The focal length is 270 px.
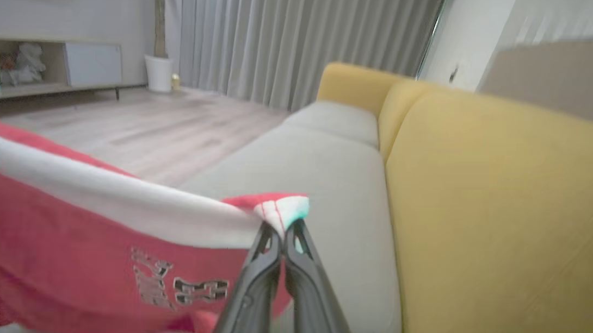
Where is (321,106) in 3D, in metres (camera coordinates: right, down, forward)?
(0.195, -0.470, 2.201)

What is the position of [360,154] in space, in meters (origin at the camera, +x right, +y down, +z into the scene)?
(0.269, -0.050, 1.162)

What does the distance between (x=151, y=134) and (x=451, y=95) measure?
70.97 inches

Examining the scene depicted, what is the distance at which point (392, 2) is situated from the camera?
3078 mm

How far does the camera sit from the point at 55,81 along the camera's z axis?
6.619ft

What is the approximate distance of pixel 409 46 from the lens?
3.162 metres

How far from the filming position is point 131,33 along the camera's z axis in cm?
285.5

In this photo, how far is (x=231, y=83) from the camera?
3735 millimetres

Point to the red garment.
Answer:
(57,253)

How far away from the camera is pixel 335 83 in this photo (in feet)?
8.484

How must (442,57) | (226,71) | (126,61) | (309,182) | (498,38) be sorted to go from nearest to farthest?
(309,182)
(498,38)
(442,57)
(126,61)
(226,71)

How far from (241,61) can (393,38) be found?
183.0 centimetres

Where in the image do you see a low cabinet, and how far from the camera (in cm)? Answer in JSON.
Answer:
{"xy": [13, 68], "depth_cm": 179.1}

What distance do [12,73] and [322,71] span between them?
2880 millimetres

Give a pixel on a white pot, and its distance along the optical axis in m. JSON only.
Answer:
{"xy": [159, 74], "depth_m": 3.084}

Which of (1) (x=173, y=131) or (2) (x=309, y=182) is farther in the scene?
(1) (x=173, y=131)

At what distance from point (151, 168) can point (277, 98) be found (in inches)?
96.79

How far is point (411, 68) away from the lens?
322.6 centimetres

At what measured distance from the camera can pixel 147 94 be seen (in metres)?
2.927

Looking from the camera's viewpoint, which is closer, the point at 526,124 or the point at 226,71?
the point at 526,124

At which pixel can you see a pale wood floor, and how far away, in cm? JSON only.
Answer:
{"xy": [150, 128], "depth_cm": 197.7}
